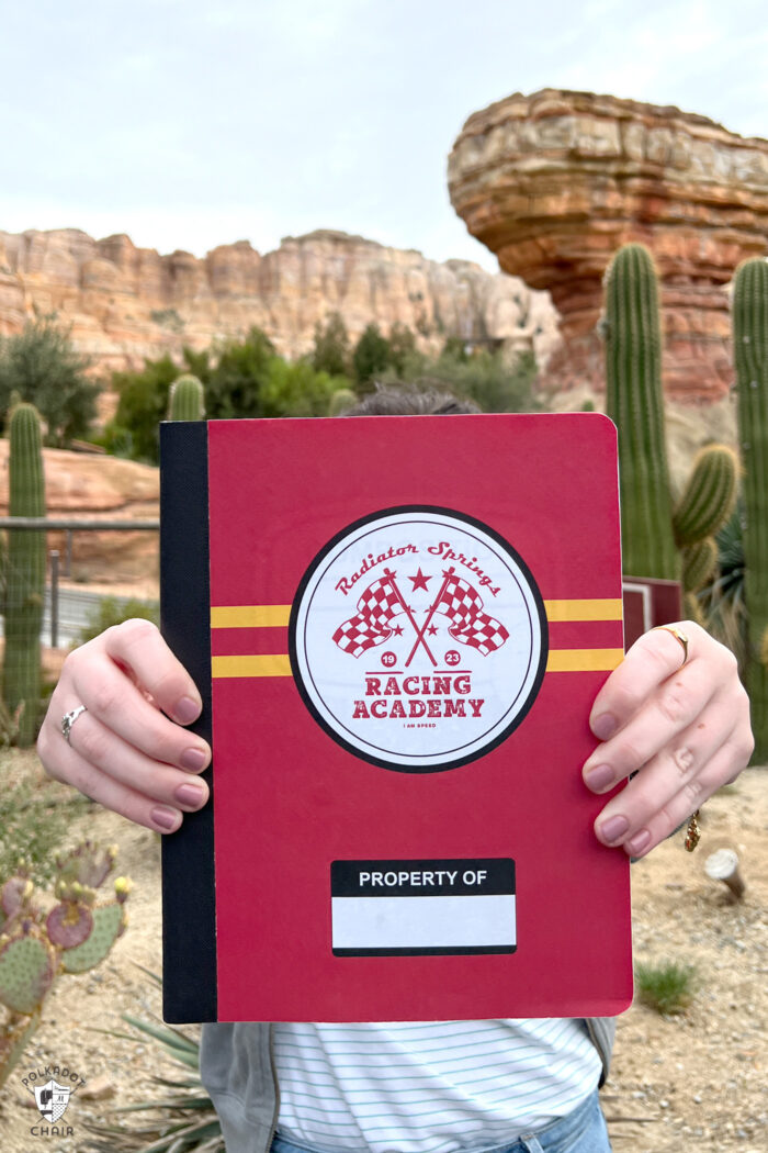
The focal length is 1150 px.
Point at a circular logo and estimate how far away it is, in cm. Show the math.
Location: (418, 638)
Edge pixels: (406, 508), (429, 771)
Apparent span = sqrt((429 - 406)^2 + (771 - 508)^2) = 264 px
Physical span ≈ 10.9 cm
Distance = focal length * physical span / apparent span = 1150 * 10.9 / 264 = 47.5 cm
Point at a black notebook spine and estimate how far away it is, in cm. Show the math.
Location: (196, 661)
Edge pixels: (183, 421), (192, 1020)
Apparent span = sqrt((192 - 183)^2 + (1020 - 421)^2) = 599 px
Physical span ≈ 24.7 cm
Distance = focal length * physical span / apparent span = 1150 * 24.7 / 599 = 47.4 cm
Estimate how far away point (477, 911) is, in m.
0.471
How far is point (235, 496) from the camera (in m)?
0.478
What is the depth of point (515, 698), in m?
0.473
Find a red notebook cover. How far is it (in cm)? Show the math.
Location: (397, 718)
Edge pixels: (393, 1018), (397, 418)
Apparent span = sqrt((397 - 393)^2 + (1018 - 418)^2) = 600 px
Physical span ≈ 24.6 cm
Distance = focal length * physical span / apparent span = 1150 * 24.6 / 600 = 47.1 cm
